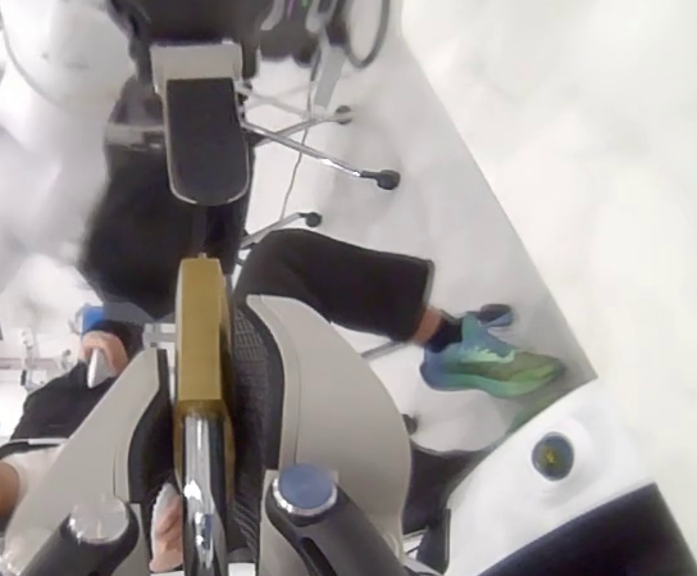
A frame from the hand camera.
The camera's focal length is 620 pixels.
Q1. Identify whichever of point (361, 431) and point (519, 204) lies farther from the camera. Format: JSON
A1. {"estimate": "point (519, 204)"}

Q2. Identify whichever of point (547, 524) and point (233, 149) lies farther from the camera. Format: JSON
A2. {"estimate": "point (547, 524)"}

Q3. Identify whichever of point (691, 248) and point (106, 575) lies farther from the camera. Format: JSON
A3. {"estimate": "point (691, 248)"}

